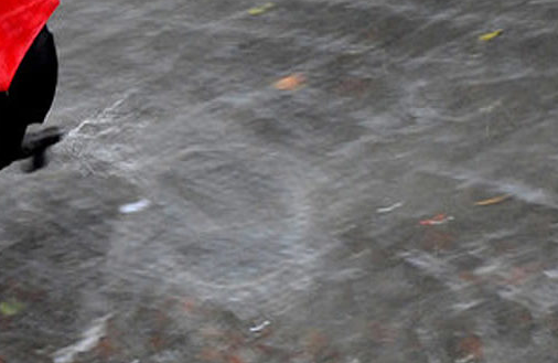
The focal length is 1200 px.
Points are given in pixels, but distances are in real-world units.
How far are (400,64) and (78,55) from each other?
6.21 ft

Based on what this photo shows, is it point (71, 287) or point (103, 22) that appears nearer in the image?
point (71, 287)

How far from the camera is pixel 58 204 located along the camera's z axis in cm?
583

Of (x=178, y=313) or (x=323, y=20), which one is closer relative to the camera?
(x=178, y=313)

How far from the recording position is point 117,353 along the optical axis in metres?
4.90

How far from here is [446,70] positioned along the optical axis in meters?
6.43

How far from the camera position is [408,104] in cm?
621

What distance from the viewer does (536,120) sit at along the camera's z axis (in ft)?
19.4

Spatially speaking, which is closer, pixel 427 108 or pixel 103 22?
pixel 427 108

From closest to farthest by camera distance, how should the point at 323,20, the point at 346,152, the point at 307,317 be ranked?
1. the point at 307,317
2. the point at 346,152
3. the point at 323,20

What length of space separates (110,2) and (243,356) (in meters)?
3.41

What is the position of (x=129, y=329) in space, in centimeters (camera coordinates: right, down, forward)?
(-62, 62, 500)

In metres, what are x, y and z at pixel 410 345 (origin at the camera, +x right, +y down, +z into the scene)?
(0.51, 0.64, 4.73)

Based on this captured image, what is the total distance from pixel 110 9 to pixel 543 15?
103 inches

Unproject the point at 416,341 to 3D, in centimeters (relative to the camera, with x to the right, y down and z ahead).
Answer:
(53, 62, 475)

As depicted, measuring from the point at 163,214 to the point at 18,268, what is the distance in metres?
0.72

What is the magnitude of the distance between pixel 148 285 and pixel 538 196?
1.78 meters

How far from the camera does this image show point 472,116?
6.04 metres

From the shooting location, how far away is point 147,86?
6.61 meters

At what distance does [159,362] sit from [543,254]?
5.44 ft

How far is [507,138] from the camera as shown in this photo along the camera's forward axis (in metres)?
5.85

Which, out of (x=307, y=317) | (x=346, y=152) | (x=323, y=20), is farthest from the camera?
(x=323, y=20)

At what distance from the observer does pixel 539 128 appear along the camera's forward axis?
5859 millimetres
